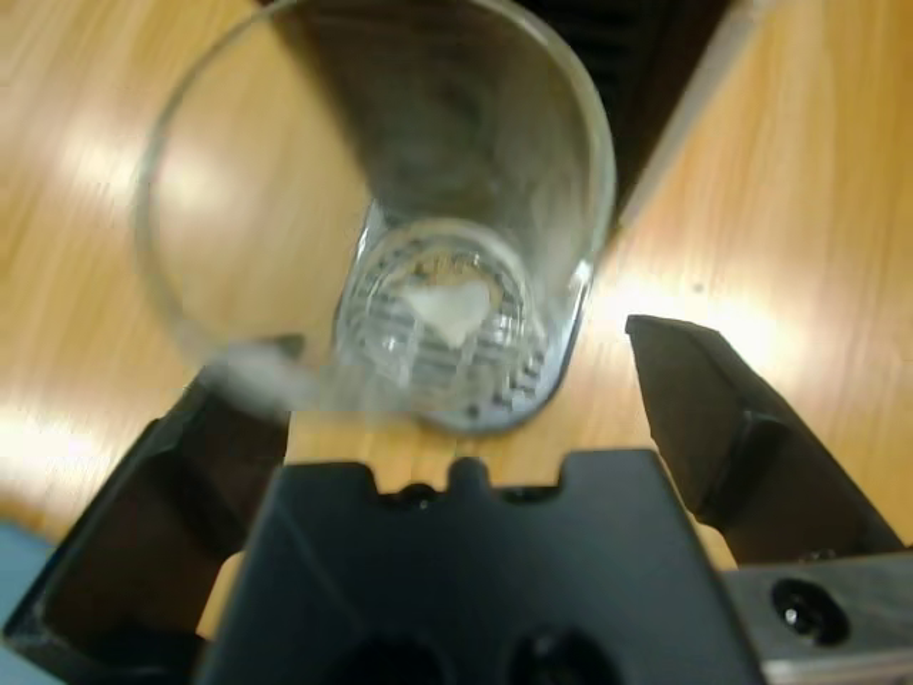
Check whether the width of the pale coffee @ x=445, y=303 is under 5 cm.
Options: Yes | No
Yes
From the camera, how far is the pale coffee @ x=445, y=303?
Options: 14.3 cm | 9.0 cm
14.3 cm
